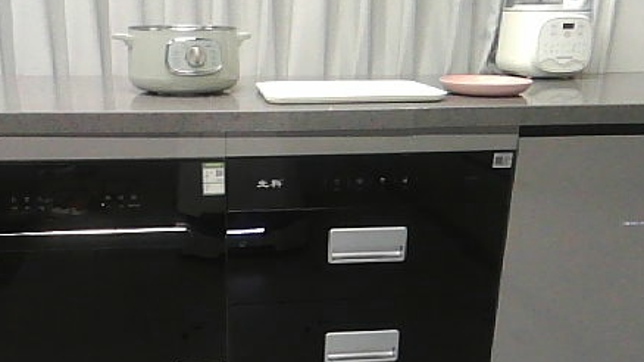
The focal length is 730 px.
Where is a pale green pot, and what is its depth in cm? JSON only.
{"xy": [183, 58], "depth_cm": 148.6}
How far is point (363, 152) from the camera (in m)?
1.43
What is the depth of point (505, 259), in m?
1.54
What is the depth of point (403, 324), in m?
1.58
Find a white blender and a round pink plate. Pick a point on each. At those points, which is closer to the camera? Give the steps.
White blender: pixel (546, 16), depth ~ 178.7 cm
Round pink plate: pixel (484, 86), depth ~ 154.7 cm
Depths: 154.7 < 178.7
Closer to the camera: round pink plate
